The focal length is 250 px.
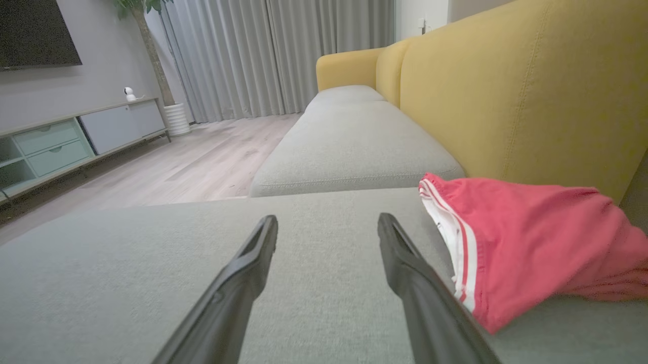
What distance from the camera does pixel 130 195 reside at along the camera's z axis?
61.52 inches

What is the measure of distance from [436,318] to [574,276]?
19.7cm

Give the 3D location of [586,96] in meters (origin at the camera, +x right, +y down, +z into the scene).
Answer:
(0.461, -0.186, 0.415)

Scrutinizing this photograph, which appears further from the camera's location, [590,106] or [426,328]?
[590,106]

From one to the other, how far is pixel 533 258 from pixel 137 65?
3707mm

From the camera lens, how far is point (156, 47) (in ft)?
9.716

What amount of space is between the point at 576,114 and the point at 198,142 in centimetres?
288.3

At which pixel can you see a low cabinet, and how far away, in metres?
(76, 138), 1.803 metres

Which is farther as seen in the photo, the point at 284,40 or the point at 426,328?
the point at 284,40

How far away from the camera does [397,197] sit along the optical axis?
40.4 centimetres

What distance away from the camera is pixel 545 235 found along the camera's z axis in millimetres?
213

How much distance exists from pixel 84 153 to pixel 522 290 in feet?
8.677

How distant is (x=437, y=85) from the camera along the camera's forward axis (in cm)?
82.6

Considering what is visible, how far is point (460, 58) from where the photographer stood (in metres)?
0.649

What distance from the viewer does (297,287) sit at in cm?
25.0

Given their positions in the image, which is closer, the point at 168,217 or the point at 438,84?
the point at 168,217

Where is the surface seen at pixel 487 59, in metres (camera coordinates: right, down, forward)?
(0.352, -0.309, 0.527)

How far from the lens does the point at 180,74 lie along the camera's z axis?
11.118ft
